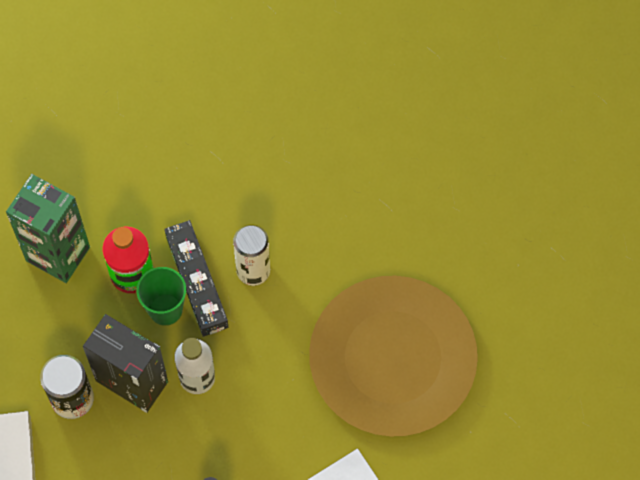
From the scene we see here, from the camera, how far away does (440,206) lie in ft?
9.695

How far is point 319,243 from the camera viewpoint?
9.616 ft

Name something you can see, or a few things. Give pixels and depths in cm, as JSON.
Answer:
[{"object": "bottle", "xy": [195, 366], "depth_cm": 273.4}]

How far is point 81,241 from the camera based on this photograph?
9.408ft

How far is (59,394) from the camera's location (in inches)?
106.81

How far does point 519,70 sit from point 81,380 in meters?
0.895

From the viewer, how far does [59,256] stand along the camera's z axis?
2803mm

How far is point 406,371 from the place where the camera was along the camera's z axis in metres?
2.851

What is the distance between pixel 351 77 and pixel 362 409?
568 millimetres

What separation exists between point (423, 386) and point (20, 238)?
65.6 centimetres

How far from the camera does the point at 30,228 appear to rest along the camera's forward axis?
107.48 inches

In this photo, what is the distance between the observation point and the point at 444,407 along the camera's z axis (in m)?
2.821

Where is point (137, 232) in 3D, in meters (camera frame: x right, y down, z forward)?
(-0.277, -0.011, 2.809)

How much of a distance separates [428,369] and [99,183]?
23.90 inches

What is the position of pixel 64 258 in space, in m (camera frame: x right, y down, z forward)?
(-0.391, 0.028, 2.831)
